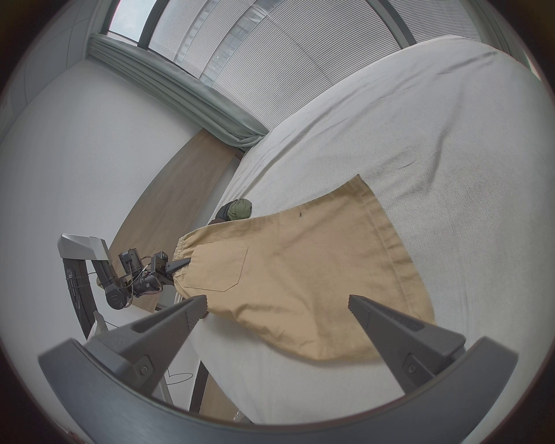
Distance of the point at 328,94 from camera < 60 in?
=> Yes
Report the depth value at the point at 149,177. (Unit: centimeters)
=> 81.5 cm
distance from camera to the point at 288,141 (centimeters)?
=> 63.4 cm
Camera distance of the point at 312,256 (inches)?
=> 9.4 in
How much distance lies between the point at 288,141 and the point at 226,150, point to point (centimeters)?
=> 86.0 cm
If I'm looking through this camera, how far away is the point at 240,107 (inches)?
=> 41.1 in
